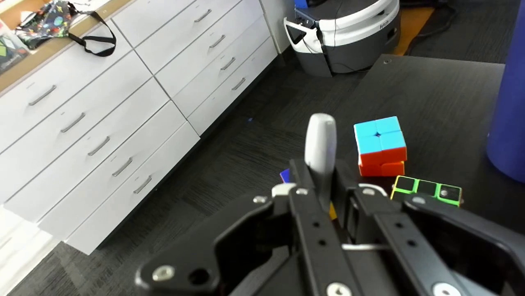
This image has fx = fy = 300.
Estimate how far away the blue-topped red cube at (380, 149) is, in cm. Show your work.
Actual size ≈ 7.3 cm
Endpoints: (377, 119), (384, 176)
Apparent size = √((384 − 377)² + (176 − 119)²) = 57 px
Distance = focal length × actual size ÷ apparent size = 300 × 7.3 ÷ 57 = 38.4 cm
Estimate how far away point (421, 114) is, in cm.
43.3
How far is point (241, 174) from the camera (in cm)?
171.1
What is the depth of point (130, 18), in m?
1.379
